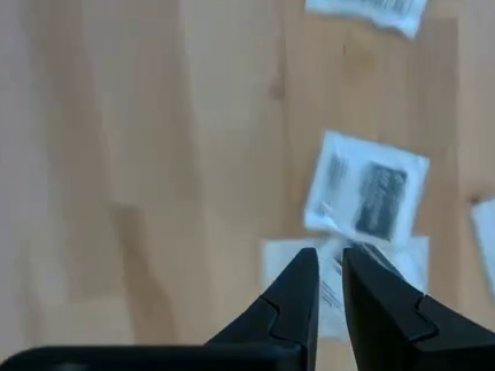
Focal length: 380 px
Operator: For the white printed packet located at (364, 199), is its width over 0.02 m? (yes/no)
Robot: yes
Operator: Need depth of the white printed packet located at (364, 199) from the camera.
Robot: Roughly 19.4 cm.
